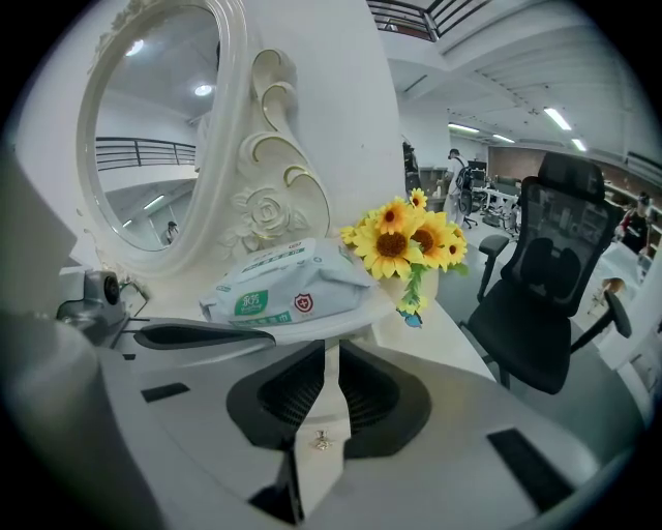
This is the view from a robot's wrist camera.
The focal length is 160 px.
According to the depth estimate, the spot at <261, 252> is 21.6 cm from the camera.
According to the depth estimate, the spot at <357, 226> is 26.6 cm from the camera.
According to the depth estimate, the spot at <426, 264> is 15.4 cm from the camera.
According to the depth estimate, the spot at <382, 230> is 16.0 cm from the camera.
